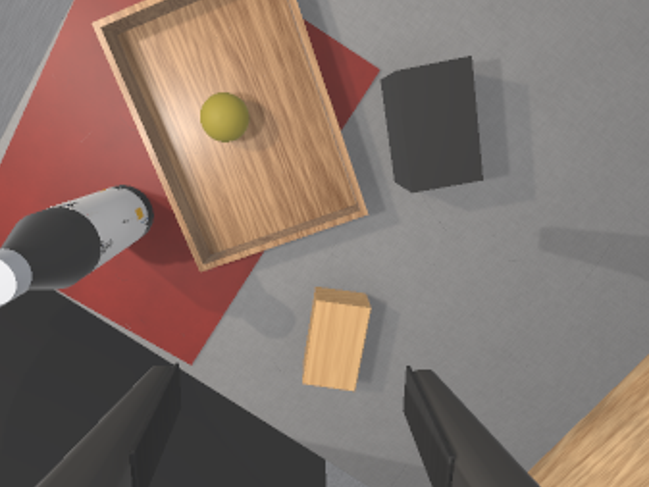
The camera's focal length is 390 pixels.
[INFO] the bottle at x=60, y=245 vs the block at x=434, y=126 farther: The block.
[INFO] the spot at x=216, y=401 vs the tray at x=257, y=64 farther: The spot at x=216, y=401.
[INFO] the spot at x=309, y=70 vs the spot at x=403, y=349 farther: The spot at x=403, y=349.
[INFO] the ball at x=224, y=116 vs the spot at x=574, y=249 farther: The spot at x=574, y=249.
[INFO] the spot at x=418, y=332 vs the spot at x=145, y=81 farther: The spot at x=418, y=332.
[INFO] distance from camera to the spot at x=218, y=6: 0.32 metres.
